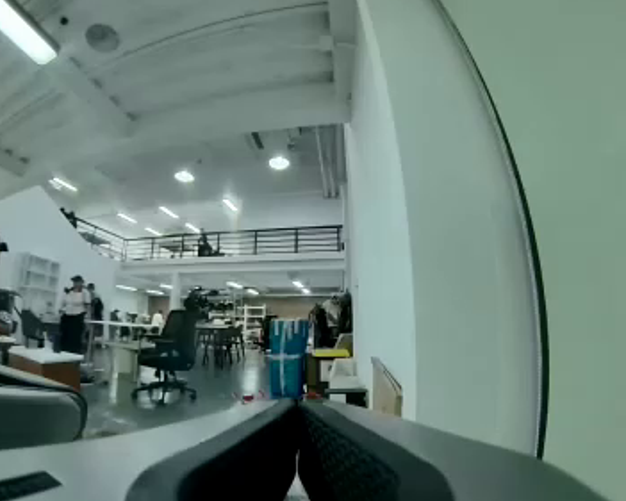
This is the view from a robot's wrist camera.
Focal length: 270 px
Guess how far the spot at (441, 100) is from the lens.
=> That's 52.8 centimeters.
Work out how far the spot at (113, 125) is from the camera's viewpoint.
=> The camera is 189.1 centimeters from the spot at (113, 125).
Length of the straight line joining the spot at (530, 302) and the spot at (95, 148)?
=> That's roughly 308.6 centimeters.
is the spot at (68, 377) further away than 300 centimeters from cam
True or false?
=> False
